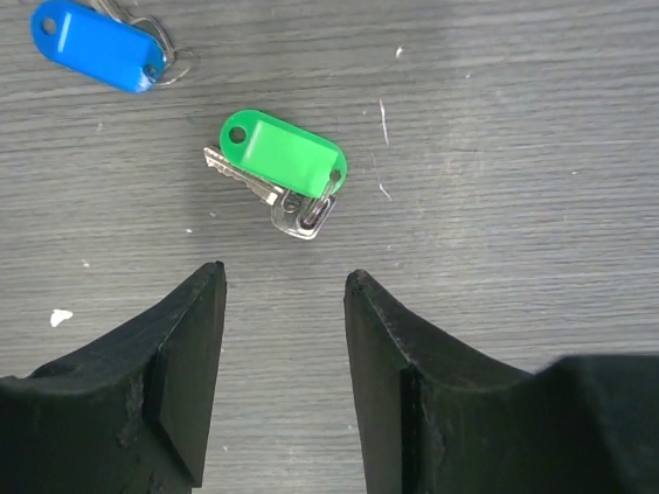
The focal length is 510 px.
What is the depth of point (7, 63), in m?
0.182
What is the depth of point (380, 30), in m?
0.177
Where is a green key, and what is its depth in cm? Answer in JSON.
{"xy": [269, 148], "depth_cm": 18.5}
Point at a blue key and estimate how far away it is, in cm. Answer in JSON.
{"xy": [90, 43], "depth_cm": 17.5}
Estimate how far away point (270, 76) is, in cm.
18.2
